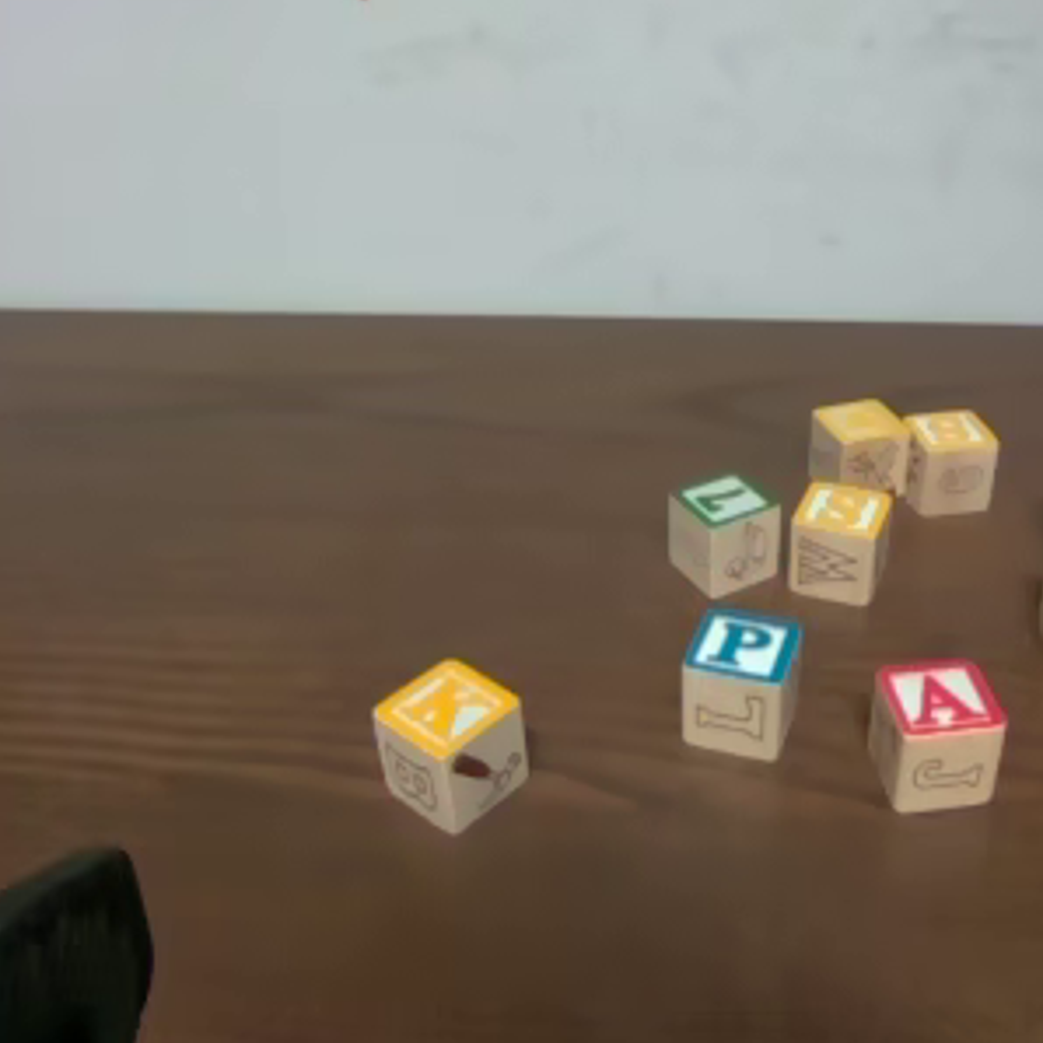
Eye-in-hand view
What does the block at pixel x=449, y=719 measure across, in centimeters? About 4.6cm.
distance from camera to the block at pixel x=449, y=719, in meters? About 0.310m.
